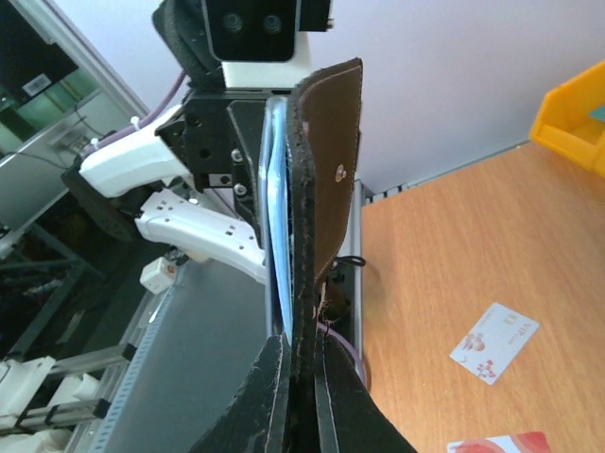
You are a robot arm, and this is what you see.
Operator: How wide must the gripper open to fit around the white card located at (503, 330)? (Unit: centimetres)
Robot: About 5.1 cm
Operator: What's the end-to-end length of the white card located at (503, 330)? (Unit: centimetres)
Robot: About 8.5 cm
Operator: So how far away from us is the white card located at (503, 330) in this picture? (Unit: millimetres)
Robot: About 402 mm
